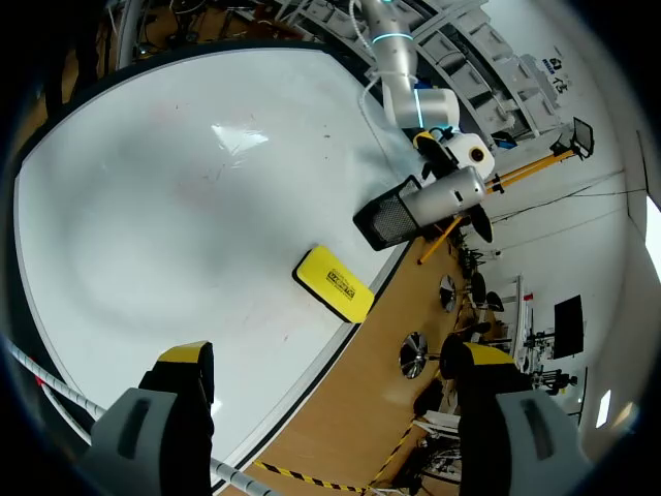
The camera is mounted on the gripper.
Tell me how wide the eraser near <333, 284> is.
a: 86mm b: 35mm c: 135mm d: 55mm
d: 55mm
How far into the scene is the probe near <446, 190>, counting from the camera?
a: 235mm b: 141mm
a: 235mm
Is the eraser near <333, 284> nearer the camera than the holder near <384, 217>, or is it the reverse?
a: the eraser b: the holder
a: the eraser
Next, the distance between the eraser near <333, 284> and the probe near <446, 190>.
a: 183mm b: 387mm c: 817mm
a: 183mm
